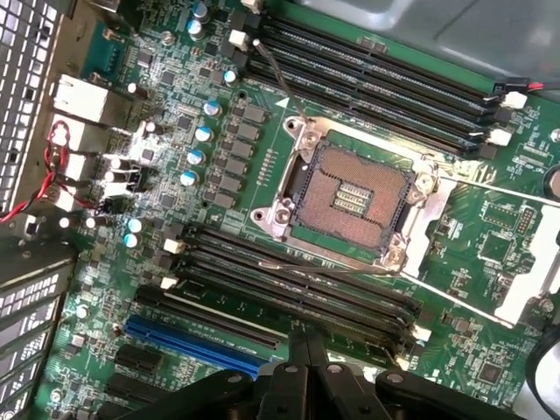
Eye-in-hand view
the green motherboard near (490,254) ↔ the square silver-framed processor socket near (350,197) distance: 0.092 m.
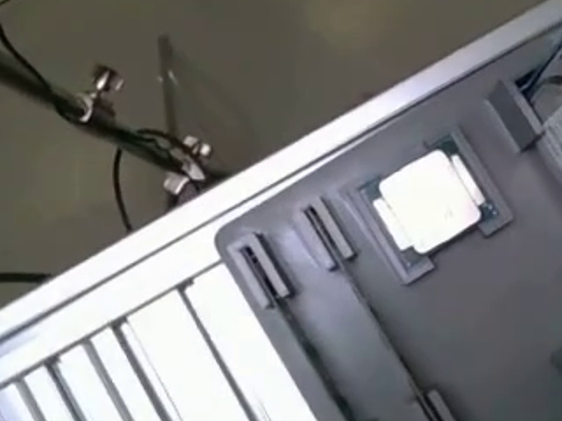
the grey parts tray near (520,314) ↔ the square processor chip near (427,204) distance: 0.074 m.
